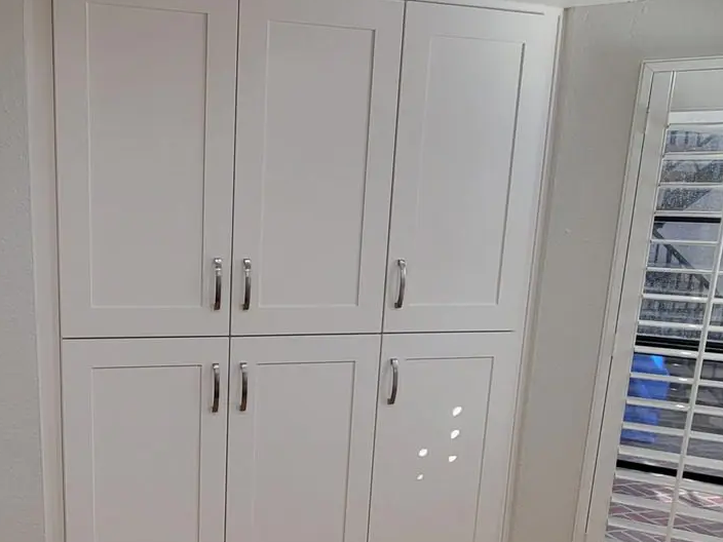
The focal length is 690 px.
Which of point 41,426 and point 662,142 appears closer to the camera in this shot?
point 41,426

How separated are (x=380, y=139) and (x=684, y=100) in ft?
2.58

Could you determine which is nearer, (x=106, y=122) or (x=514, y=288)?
(x=106, y=122)

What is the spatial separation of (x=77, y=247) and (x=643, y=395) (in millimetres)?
1597

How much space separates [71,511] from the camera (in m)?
1.67

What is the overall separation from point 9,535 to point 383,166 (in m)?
1.41

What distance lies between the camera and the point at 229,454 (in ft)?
6.05

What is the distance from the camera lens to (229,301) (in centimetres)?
183

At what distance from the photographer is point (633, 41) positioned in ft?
6.99

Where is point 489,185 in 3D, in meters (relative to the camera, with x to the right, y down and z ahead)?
(0.34, -0.23, 2.13)

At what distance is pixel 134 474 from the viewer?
1741 millimetres

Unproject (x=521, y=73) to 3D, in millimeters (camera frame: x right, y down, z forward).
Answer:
(415, -532, 2140)

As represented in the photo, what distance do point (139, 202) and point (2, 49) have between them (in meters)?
0.46

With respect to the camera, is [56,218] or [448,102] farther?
[448,102]

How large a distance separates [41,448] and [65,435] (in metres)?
0.07

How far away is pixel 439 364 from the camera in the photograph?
82.8 inches

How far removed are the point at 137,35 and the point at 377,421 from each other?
1223mm

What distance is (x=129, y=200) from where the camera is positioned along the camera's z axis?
5.61 ft

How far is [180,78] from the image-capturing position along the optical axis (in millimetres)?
1755

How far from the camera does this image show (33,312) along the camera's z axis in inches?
62.9

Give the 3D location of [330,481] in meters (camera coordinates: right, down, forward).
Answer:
(-0.10, 0.62, 1.98)
